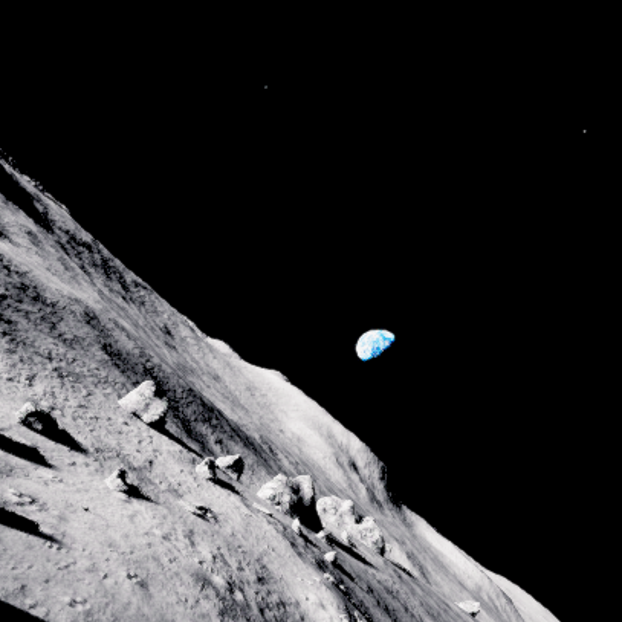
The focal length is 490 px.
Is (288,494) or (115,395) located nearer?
(115,395)

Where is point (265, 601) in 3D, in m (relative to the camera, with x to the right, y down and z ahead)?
(-2.57, 16.17, 25.46)

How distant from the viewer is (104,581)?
15.2m

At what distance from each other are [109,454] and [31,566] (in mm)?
25800

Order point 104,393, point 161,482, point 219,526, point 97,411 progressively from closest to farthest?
point 219,526 → point 161,482 → point 97,411 → point 104,393

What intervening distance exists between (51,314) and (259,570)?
59.8m

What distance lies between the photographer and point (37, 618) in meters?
11.1

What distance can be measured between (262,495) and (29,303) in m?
43.6

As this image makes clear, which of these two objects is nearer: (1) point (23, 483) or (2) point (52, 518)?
(2) point (52, 518)

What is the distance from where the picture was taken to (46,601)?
39.6ft

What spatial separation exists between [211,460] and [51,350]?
81.3 feet

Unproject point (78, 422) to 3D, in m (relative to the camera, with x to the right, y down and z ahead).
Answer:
(-20.98, 10.29, 42.80)

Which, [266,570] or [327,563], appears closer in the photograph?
[266,570]

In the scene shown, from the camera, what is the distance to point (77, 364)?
63.2 meters

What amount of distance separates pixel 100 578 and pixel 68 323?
235ft

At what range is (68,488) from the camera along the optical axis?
957 inches

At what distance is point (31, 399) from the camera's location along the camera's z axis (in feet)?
134

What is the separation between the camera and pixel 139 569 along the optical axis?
18164mm

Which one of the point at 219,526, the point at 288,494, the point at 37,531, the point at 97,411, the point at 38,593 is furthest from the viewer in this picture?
the point at 288,494

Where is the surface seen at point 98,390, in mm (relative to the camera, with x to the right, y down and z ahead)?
(-26308, 10163, 59116)

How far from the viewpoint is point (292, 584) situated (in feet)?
107

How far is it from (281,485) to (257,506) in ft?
61.0

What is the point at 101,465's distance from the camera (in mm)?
33578
